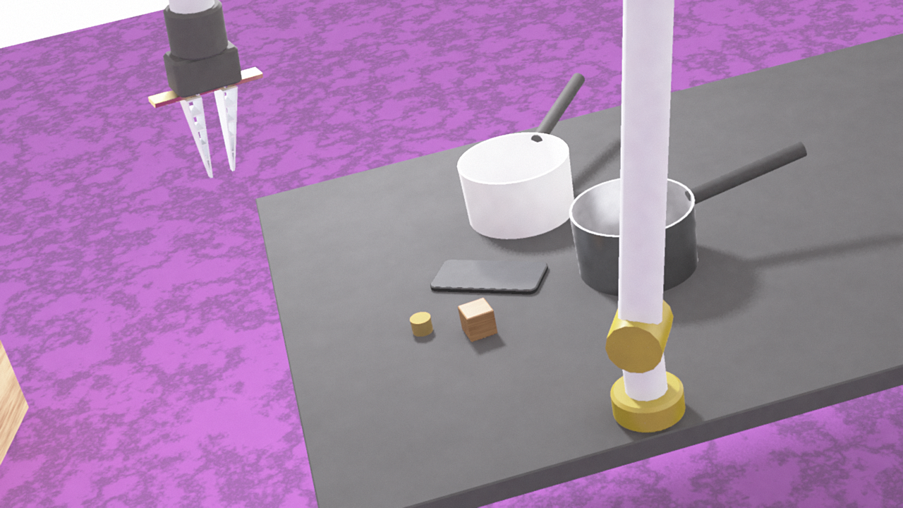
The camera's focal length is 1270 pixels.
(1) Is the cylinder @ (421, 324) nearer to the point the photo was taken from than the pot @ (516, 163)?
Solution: yep
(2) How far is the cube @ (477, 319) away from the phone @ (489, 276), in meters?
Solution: roughly 0.15 meters
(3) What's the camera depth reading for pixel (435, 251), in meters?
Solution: roughly 1.91 meters
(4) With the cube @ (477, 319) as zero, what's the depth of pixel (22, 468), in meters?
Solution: roughly 1.31 meters
